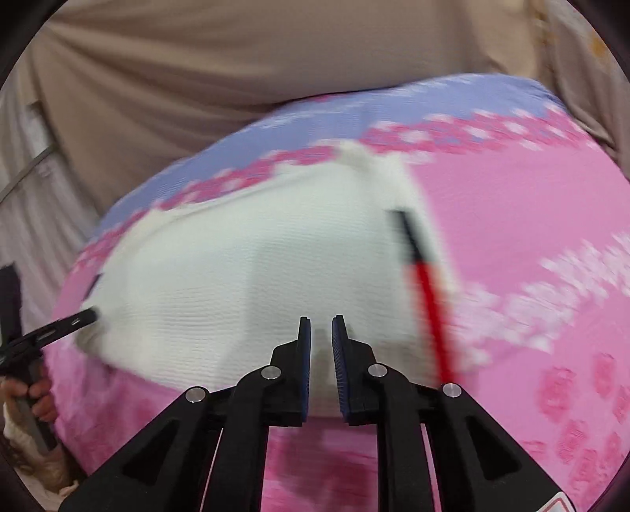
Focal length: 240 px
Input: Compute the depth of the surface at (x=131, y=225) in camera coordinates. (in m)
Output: 0.463
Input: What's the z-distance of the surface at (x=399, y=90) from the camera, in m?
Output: 0.388
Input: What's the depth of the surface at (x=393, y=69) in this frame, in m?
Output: 0.385
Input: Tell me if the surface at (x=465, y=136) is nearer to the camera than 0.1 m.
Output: No
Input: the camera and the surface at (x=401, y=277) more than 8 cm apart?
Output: Yes
